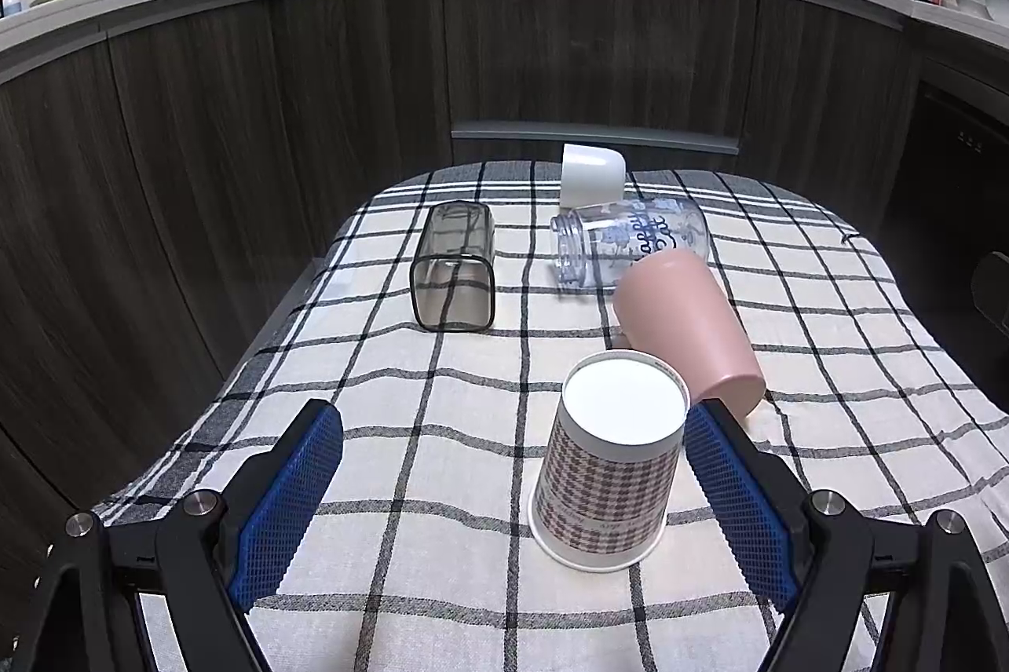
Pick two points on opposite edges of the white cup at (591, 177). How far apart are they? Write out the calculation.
True span ≈ 6.4 cm
Edge pixels: (562, 175), (624, 180)
Span in pixels = √((624 − 562)² + (180 − 175)²) = 62 px
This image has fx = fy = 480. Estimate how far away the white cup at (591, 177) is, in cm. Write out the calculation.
Depth = focal length × true span / span in pixels = 480 × 6.4 / 62 = 49.5 cm
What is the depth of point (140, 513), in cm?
17.9
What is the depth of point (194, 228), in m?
0.705
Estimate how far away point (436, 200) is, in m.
0.538
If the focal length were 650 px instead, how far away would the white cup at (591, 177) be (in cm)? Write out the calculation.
Depth = focal length × true span / span in pixels = 650 × 6.4 / 62 = 67.1 cm
